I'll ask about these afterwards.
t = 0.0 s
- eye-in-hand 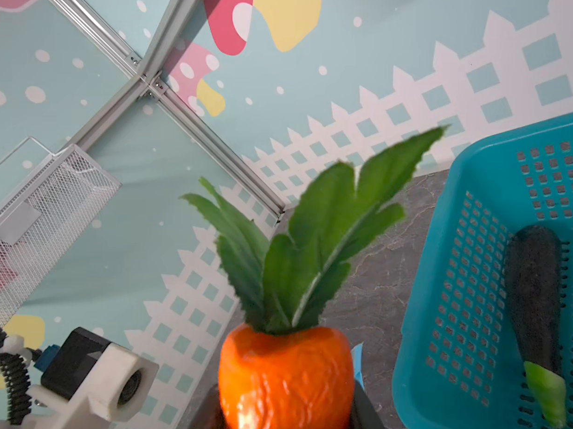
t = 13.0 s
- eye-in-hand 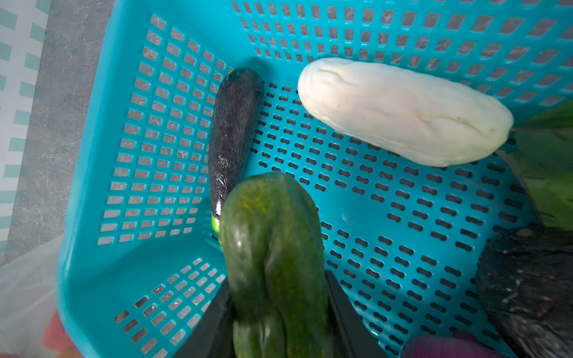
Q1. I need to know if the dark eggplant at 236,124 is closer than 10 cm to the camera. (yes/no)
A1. No.

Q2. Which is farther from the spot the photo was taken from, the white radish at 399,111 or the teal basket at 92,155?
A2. Farther: the teal basket

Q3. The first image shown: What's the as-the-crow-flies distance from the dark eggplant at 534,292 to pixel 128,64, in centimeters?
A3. 75.3 cm or so.

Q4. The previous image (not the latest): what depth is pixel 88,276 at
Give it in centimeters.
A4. Maybe 58.1 cm.

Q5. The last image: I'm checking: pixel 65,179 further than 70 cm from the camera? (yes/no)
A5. No.

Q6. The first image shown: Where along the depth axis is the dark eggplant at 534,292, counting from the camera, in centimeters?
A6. It's 26.0 cm away.

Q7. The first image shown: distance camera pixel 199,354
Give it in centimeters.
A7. Pixel 199,354 sits about 68.8 cm away.

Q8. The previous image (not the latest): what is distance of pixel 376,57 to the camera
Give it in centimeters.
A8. Depth: 44.9 cm.

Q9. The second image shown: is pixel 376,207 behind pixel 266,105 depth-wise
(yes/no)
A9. No.

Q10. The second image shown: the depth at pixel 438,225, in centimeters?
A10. Close to 14.5 cm.

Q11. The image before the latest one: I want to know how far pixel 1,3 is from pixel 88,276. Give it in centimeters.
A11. Close to 47.4 cm.

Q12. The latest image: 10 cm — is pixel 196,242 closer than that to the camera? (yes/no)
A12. No.

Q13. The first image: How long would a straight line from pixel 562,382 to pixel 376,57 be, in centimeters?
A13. Estimated: 40.0 cm.

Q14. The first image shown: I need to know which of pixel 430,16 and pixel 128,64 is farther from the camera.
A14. pixel 128,64

